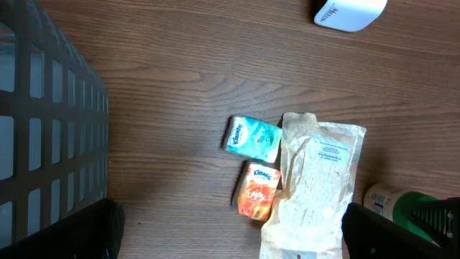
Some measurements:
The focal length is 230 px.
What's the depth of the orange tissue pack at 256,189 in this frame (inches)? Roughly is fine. Roughly 13 inches
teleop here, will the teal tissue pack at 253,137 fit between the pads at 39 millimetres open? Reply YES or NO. NO
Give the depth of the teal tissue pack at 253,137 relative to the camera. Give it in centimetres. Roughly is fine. Roughly 33 centimetres
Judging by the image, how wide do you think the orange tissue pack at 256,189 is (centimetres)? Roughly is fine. Roughly 5 centimetres
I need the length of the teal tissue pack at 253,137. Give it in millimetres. Roughly 76 millimetres
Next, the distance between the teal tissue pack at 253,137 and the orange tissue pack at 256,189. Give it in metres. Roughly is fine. Roughly 0.07 metres
